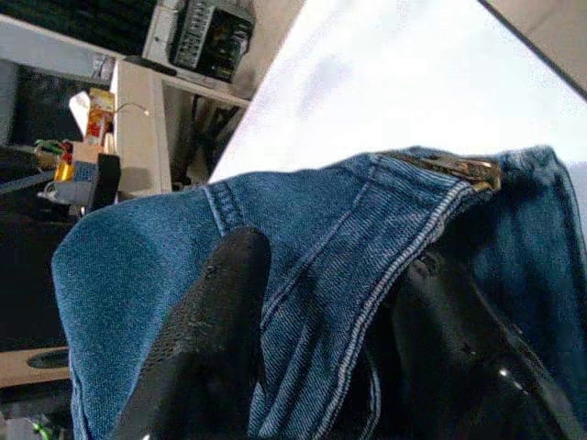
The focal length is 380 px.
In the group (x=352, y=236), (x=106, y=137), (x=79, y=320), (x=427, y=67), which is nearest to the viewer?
(x=352, y=236)

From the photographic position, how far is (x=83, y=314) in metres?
0.130

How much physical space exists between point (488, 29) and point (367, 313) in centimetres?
12.5

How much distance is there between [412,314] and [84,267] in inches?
4.62

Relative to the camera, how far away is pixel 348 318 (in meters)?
0.087

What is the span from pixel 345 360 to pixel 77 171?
1.008m

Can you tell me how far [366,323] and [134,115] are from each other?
1.104m

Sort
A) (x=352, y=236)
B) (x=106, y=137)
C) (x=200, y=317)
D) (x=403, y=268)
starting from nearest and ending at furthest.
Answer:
(x=200, y=317) → (x=403, y=268) → (x=352, y=236) → (x=106, y=137)

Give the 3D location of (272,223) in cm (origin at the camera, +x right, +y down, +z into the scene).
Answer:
(-0.8, 0.0, 12.6)

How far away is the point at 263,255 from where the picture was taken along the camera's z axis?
0.091 metres

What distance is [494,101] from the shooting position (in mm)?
135

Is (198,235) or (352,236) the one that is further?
(198,235)

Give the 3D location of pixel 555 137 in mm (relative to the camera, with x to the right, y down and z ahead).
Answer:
(79, -26, 112)

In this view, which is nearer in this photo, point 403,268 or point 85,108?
point 403,268

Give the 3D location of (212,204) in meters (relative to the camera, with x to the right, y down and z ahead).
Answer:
(-0.032, -0.007, 0.143)

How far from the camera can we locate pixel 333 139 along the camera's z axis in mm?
213

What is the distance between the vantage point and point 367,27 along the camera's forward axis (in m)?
0.198

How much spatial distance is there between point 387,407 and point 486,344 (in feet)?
0.108

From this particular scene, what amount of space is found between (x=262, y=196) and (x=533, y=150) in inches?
3.36

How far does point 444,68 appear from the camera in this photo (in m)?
0.156

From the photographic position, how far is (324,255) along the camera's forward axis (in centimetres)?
10.6

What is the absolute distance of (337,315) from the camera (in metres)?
0.090

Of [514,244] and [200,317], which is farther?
[514,244]
